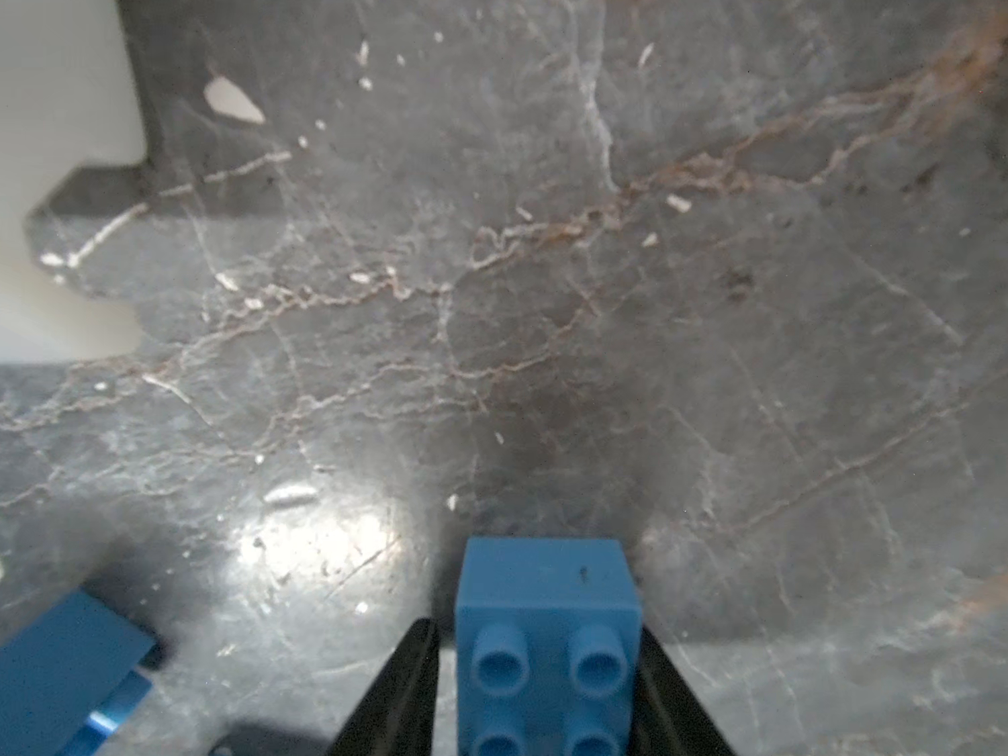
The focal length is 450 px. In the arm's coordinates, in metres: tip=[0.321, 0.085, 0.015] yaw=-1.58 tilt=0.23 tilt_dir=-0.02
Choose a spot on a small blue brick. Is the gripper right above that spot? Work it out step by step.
Small blue brick: pixel (546, 671)
Spot straight below the gripper: (527, 641)
Gap right in the image ≈ 0.004 m
Gap up in the image ≈ 0.008 m, ignoring height (the point only appears below the landing spot because of the viewpoint)
Image right, in the arm's axes = (cos(yaw), sin(yaw)) = (cos(-1.58), sin(-1.58)) = (-0.009, -1.000)
Image up, in the arm's axes = (-sin(yaw), cos(yaw)) = (1.000, -0.009)
Move = gap right × image right + gap up × image up = 0.004 × (-0.009, -1.000) + 0.008 × (1.000, -0.009) = (0.008, -0.004) m
New position = tip + move = (0.321, 0.085) + (0.008, -0.004) = (0.329, 0.081) m
Length of the move = √(0.008² + (-0.004)²) = 0.009 m
Lined up (within 0.02 m)? 0.009 < 0.02, so yes
